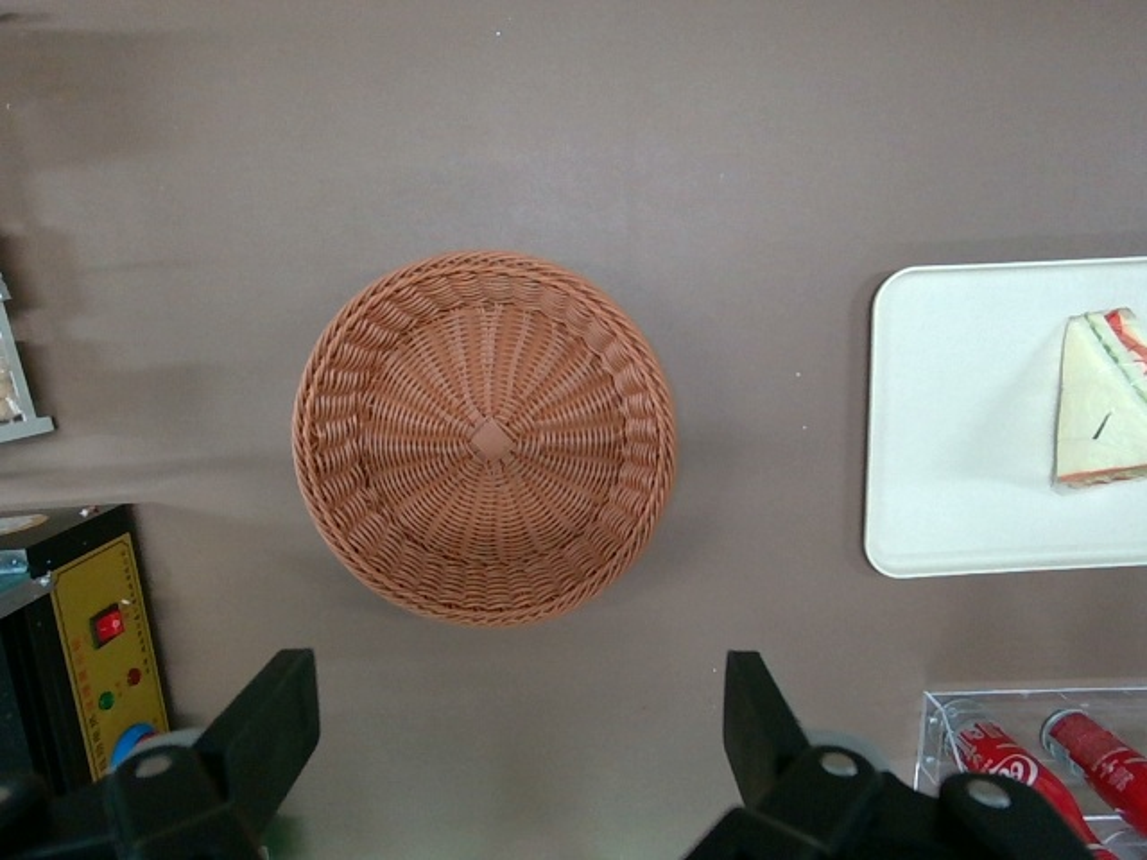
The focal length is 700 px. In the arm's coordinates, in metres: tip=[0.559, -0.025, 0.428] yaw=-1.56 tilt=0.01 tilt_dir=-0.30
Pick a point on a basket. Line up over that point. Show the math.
Basket: pixel (484, 436)
Where the gripper would land: (559, 423)
Gap right in the image ≈ -0.062 m
Gap up in the image ≈ -0.009 m
Image right, in the arm's axes = (cos(yaw), sin(yaw)) = (cos(-1.56), sin(-1.56)) = (0.011, -1.000)
Image up, in the arm's axes = (-sin(yaw), cos(yaw)) = (1.000, 0.011)
Move = gap right × image right + gap up × image up = -0.062 × (0.011, -1.000) + (-0.009) × (1.000, 0.011) = (-0.010, 0.062) m
New position = tip + move = (0.559, -0.025) + (-0.010, 0.062) = (0.549, 0.037) m
Distance to move = √((-0.010)² + 0.062²) = 0.063 m
Lined up before moving (within 0.02 m)? 0.063 ≥ 0.02, so no
